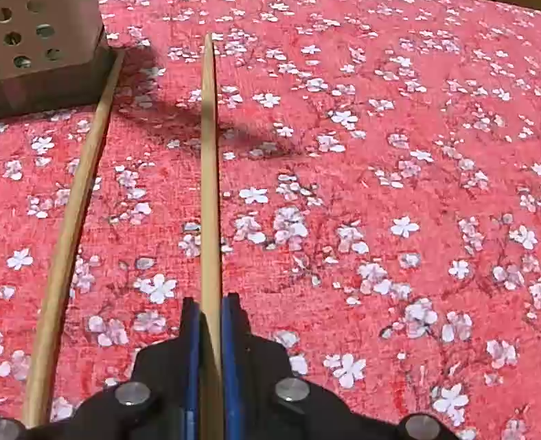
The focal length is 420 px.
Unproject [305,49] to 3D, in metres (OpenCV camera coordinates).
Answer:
(0.023, -0.101, 0.238)

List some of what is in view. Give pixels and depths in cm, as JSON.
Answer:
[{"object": "single chopstick", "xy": [210, 171], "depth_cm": 16.8}]

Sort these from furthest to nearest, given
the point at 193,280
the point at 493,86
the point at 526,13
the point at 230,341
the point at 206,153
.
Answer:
the point at 526,13 > the point at 493,86 > the point at 206,153 > the point at 193,280 > the point at 230,341

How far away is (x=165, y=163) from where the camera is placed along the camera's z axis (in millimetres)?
175

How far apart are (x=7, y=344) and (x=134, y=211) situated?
7.1cm

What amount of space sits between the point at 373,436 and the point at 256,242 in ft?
0.295

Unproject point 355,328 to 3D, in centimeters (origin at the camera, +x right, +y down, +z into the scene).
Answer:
(2.8, 3.5, 13.1)

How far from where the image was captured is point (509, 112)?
0.694ft

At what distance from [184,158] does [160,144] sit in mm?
16

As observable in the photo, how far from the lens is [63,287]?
13.4 cm

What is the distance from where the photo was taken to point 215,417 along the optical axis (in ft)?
0.357

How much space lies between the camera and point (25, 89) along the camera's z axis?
0.187 metres

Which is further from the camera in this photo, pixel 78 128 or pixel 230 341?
pixel 78 128

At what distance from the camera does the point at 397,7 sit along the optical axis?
28.9 centimetres

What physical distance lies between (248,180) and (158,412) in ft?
0.364

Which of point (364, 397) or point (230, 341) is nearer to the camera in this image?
point (230, 341)

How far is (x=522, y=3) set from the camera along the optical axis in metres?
1.367

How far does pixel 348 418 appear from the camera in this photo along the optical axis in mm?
73
